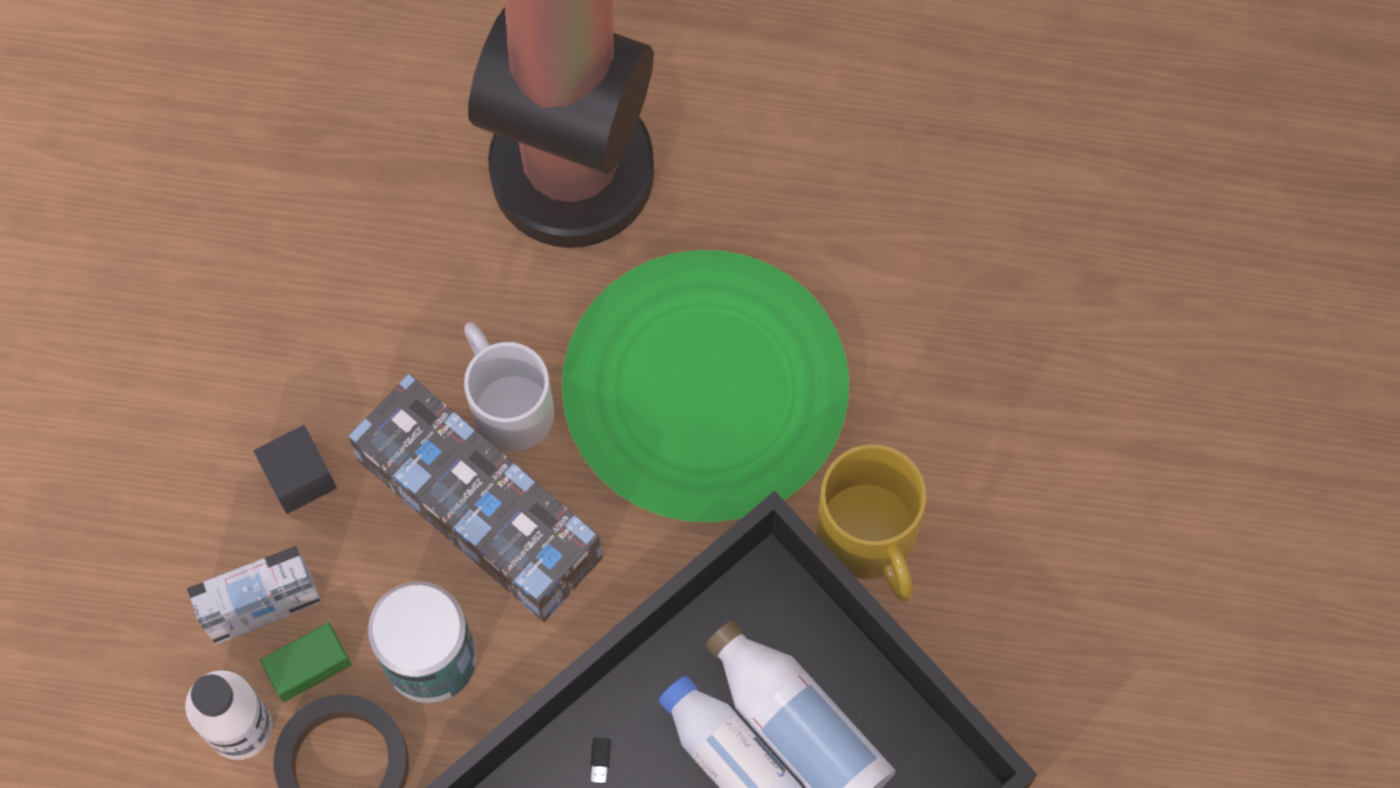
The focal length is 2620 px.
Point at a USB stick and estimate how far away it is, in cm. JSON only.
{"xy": [600, 759], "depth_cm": 206.2}
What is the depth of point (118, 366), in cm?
217.9
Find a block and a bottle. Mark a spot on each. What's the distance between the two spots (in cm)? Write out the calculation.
Block: pixel (305, 662), depth ≈ 206.9 cm
Bottle: pixel (722, 741), depth ≈ 202.6 cm
Offset in the image plane ≈ 33.4 cm
Depth offset = 206.9 − 202.6 = 4.3 cm
Straight-line distance = √(offset in the image plane² + depth offset²) = √(33.4² + 4.3²) = 33.7 cm
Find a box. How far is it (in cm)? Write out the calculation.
Pixel: (476, 497)
Edge pixels: (375, 408), (577, 584)
Span in the image = √((577 − 375)² + (584 − 408)²) = 268 px
Physical span ≈ 21.4 cm
Distance = focal length × physical span ÷ span in the image = 2620 × 21.4 ÷ 268 = 209.2 cm
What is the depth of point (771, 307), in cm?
218.2
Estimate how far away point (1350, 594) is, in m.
2.113
